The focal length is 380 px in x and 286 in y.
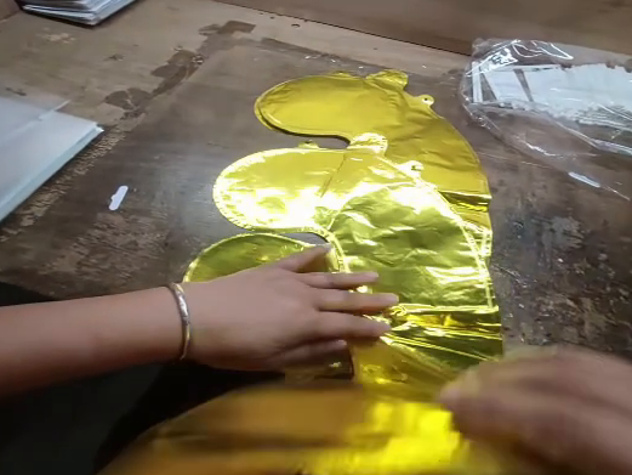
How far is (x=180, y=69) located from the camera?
45.4cm

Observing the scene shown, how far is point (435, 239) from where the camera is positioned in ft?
1.214

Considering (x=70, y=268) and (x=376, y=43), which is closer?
(x=70, y=268)

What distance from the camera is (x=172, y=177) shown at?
383mm

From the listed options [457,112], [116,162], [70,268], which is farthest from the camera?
[457,112]

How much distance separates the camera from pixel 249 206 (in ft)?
1.230

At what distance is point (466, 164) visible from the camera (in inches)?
15.98

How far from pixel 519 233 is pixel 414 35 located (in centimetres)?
41.5

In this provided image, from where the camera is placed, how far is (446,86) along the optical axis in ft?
1.600

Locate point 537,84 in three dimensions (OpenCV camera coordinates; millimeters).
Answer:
(308, -278, 496)

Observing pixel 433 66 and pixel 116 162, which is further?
pixel 433 66

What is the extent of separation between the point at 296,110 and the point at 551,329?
1.237 ft

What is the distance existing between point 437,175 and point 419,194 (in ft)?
0.122

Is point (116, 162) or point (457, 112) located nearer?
point (116, 162)

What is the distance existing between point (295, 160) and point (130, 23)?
40.3cm

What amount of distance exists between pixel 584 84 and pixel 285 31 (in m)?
0.429

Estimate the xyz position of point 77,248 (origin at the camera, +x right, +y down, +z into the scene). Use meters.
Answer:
(-0.210, 0.012, 0.343)

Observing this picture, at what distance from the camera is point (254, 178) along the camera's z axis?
0.392 metres

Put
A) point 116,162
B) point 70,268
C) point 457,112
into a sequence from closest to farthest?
point 70,268
point 116,162
point 457,112

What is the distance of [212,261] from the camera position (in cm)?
34.4

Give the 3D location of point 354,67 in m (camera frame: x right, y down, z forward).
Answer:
(0.054, -0.304, 0.477)

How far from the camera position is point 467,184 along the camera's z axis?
0.393 meters

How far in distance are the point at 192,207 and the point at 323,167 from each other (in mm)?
144
